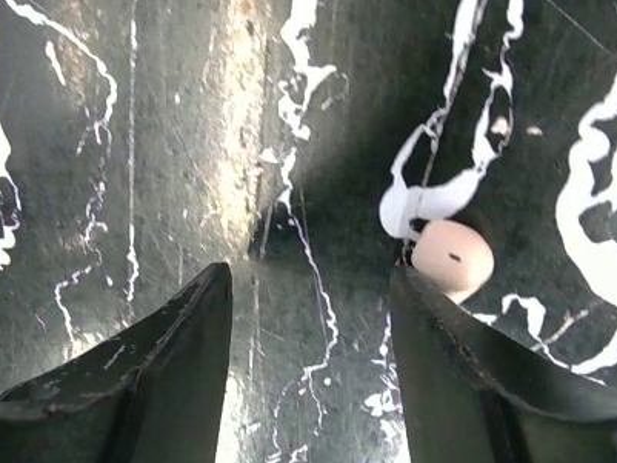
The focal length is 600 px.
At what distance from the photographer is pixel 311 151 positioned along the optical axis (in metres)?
0.145

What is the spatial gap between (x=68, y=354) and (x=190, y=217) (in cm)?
6.9

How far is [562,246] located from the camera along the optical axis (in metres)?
0.139

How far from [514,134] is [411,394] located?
60mm

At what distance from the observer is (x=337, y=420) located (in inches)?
6.92

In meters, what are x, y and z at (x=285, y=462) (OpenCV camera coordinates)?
(-0.007, 0.070, 0.187)

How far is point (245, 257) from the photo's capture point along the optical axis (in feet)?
0.531

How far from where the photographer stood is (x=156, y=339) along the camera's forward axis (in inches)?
3.81

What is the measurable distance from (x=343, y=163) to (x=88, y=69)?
0.229ft

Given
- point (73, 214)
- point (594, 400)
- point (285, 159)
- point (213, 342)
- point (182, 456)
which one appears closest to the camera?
point (594, 400)

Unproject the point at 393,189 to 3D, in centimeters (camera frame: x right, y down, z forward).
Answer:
(2.0, -1.0, 14.4)

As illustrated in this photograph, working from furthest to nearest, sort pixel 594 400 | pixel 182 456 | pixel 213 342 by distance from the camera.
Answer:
pixel 213 342, pixel 182 456, pixel 594 400

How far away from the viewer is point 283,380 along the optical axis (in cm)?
17.5

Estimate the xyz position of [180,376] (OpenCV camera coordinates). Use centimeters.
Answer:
(-2.0, 2.3, 9.6)

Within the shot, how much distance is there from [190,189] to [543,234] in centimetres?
8.8

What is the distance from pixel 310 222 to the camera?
0.153 m

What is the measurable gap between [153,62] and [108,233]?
5.2cm

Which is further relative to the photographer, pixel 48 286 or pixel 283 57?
pixel 48 286

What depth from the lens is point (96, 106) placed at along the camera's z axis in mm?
156

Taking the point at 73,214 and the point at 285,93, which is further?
the point at 73,214

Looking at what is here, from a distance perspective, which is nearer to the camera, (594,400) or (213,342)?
(594,400)

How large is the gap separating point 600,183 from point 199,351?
9.2cm

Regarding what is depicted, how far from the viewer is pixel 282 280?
162mm
